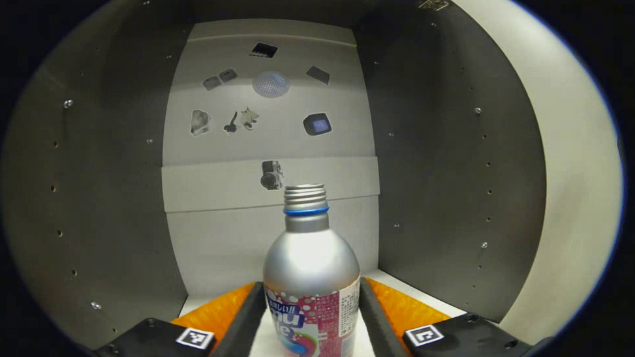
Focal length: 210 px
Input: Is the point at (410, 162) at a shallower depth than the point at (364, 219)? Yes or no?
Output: yes
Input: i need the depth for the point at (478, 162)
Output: 170 millimetres
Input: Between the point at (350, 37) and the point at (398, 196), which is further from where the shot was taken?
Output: the point at (350, 37)
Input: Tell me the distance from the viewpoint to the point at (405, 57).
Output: 243 millimetres
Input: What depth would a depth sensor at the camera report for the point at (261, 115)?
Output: 308 millimetres
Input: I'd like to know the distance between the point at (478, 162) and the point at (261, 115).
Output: 304 millimetres
